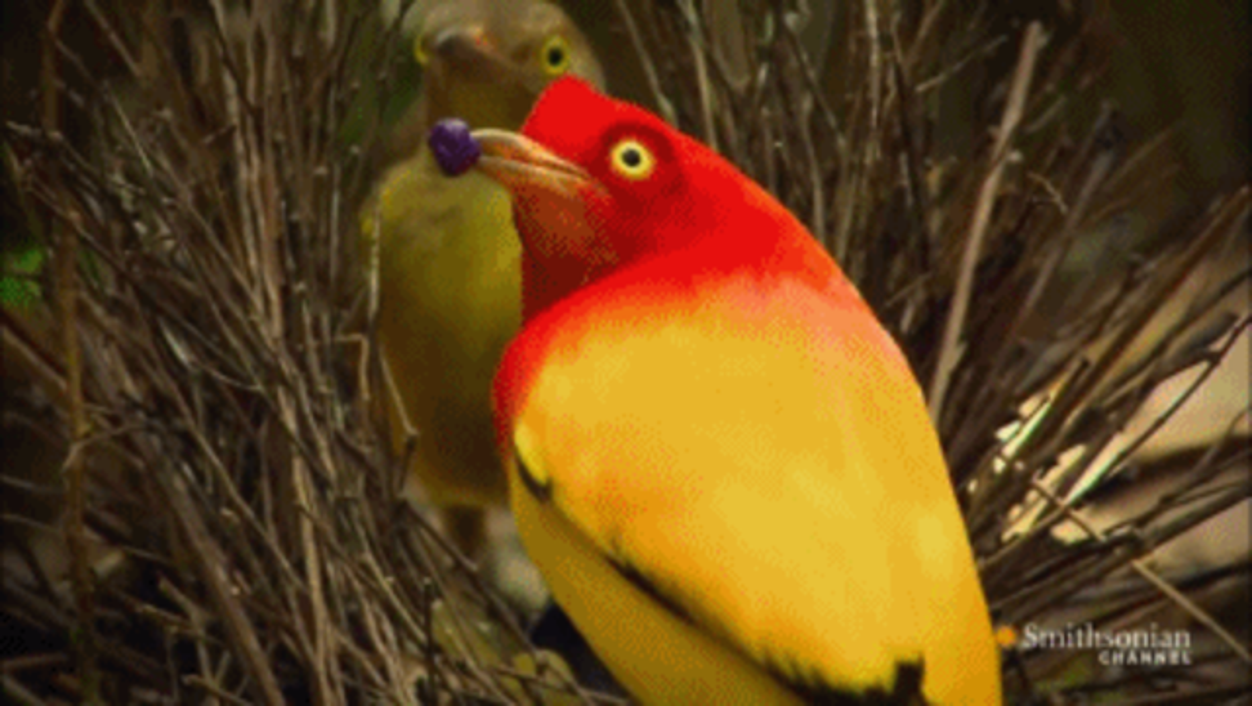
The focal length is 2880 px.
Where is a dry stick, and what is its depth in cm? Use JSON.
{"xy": [984, 221], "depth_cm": 78.2}
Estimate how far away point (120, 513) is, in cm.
80.9
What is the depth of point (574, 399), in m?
0.648
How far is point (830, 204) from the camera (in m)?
0.797
